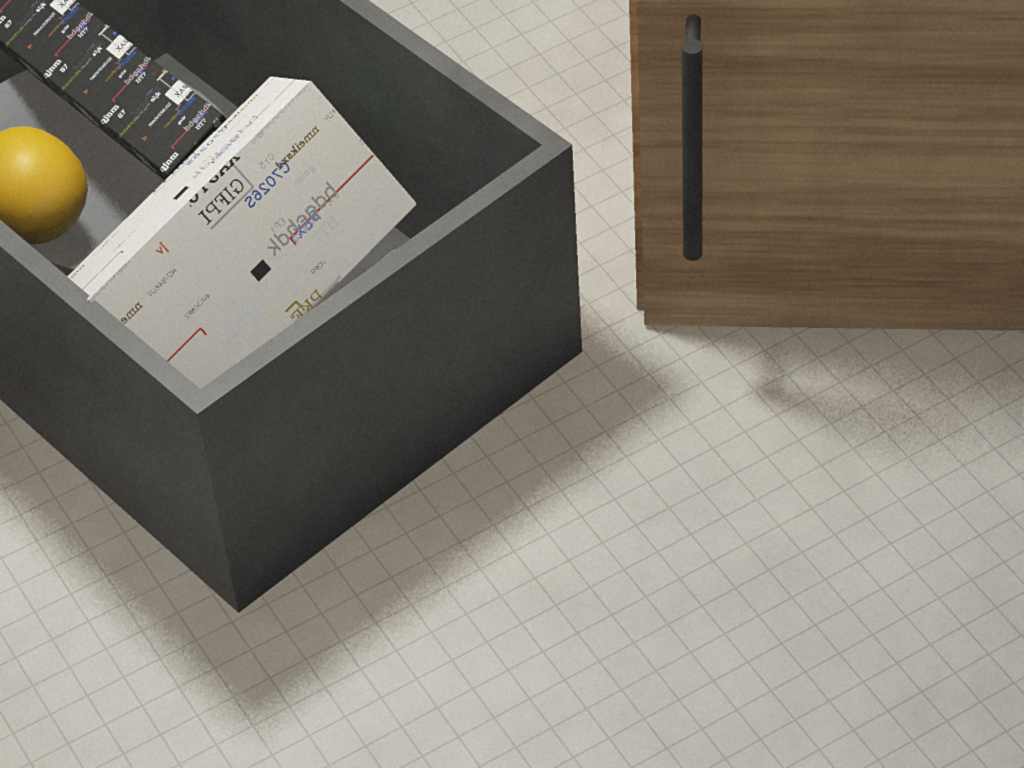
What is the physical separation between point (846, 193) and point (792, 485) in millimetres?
164

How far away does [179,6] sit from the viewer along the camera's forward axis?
1.81 m

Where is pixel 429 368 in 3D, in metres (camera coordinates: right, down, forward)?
(-0.045, -0.008, 1.585)

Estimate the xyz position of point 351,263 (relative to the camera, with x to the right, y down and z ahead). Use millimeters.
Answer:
(-86, -64, 1564)

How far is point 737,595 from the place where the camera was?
62.06 inches

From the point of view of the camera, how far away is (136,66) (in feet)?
5.36

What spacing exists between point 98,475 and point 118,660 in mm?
118

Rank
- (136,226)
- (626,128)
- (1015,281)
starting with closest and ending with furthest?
(136,226)
(1015,281)
(626,128)

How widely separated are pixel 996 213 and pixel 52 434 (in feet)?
1.78

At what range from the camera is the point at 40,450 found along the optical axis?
166.6cm

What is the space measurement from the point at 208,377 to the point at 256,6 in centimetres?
29.2

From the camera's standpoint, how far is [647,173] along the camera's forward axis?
160.3 centimetres

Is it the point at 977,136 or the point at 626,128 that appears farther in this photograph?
the point at 626,128

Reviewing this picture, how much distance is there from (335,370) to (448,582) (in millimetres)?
146

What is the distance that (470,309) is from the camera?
1582 mm

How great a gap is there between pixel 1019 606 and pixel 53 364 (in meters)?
0.54

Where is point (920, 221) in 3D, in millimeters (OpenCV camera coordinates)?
(226, -90, 1618)

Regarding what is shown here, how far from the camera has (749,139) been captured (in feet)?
5.18

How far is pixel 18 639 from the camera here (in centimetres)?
158.1

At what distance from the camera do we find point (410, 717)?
1.54 metres

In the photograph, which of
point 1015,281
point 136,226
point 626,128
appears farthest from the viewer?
point 626,128
